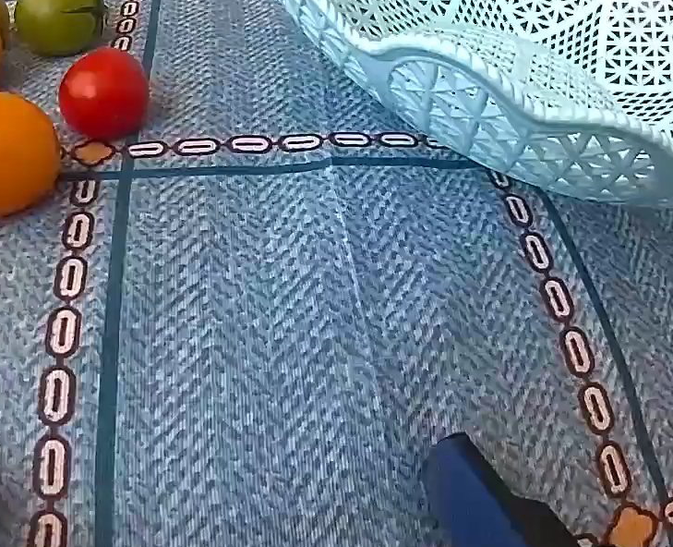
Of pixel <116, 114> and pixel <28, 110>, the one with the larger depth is pixel <116, 114>.
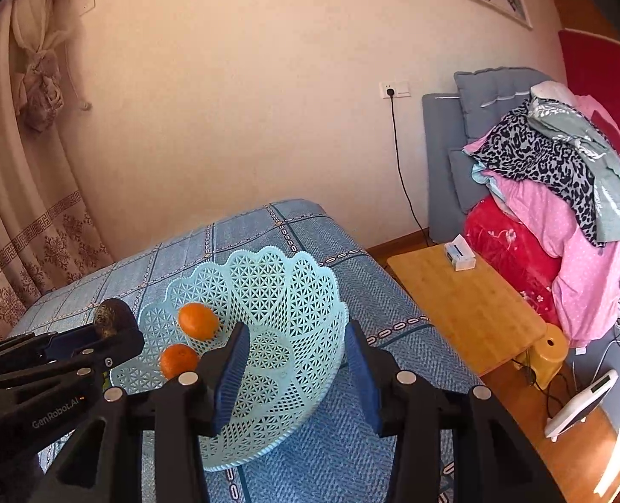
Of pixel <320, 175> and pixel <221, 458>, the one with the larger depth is pixel <320, 175>.
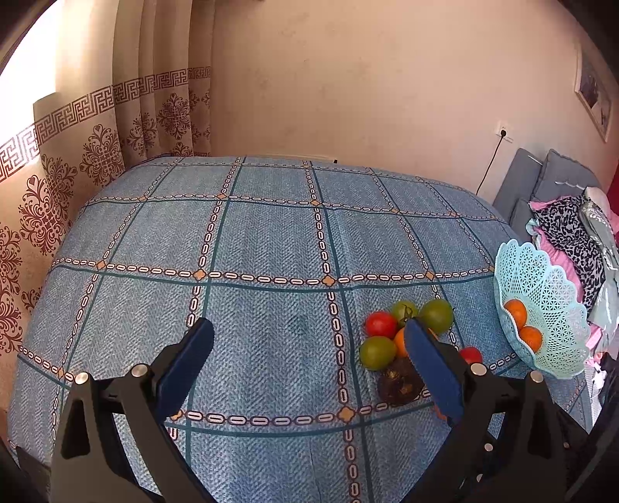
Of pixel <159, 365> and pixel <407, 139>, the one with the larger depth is pixel <407, 139>.
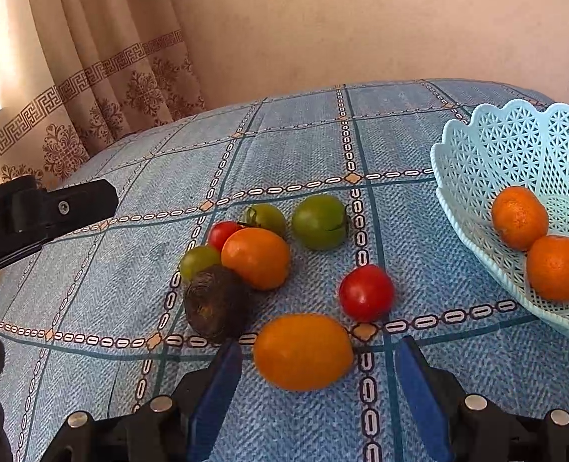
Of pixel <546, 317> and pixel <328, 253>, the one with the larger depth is pixel <328, 253>.
